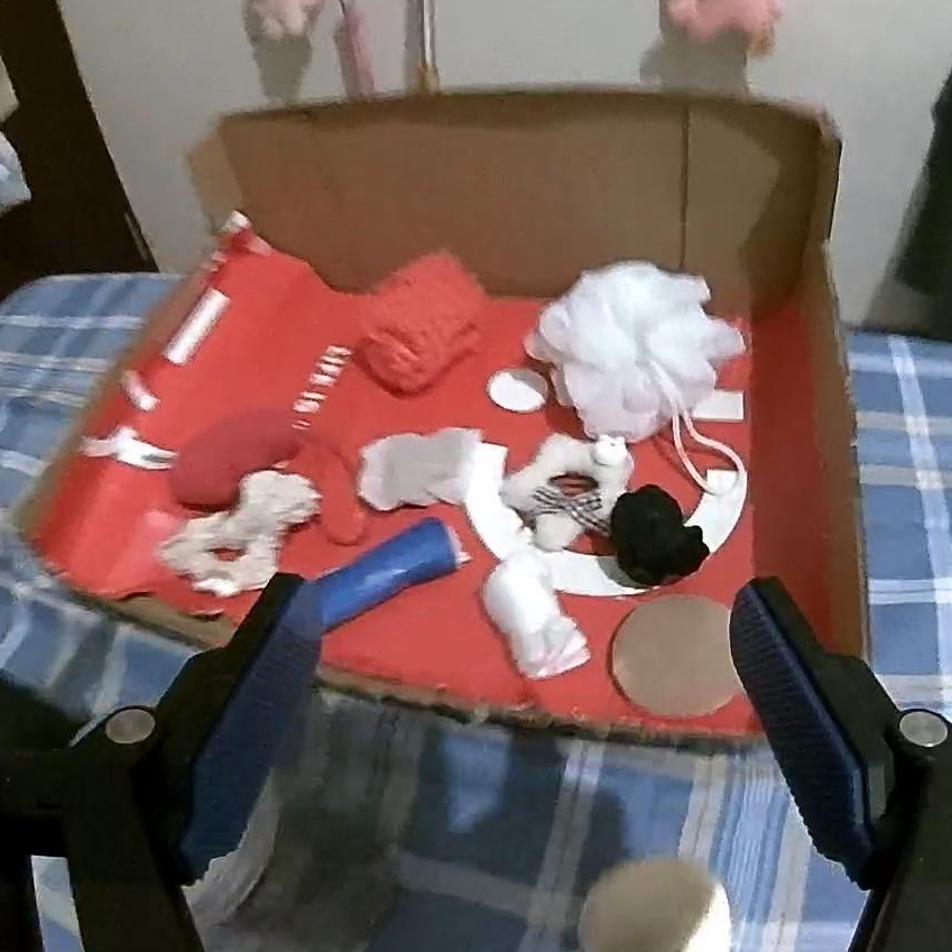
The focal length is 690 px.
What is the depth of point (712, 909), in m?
0.135
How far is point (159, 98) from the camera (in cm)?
131.1
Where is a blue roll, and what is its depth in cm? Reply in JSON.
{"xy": [399, 572], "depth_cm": 28.4}
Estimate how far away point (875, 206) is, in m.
1.157
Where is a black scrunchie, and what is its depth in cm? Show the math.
Pixel: (657, 538)
Endpoints: (631, 490), (673, 582)
Size in the image = sqrt((673 - 631)**2 + (582 - 490)**2) = 101 px
Real size ~ 4.2 cm
Distance = focal length * real size / size in the image = 690 * 4.2 / 101 = 28.7 cm
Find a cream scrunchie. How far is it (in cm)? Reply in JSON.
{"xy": [242, 538], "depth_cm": 30.4}
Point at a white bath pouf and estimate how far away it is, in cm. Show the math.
Pixel: (635, 348)
Endpoints: (559, 398), (708, 295)
Size in the image = sqrt((708 - 559)**2 + (398 - 295)**2) = 181 px
Real size ~ 8.7 cm
Distance = focal length * real size / size in the image = 690 * 8.7 / 181 = 33.2 cm
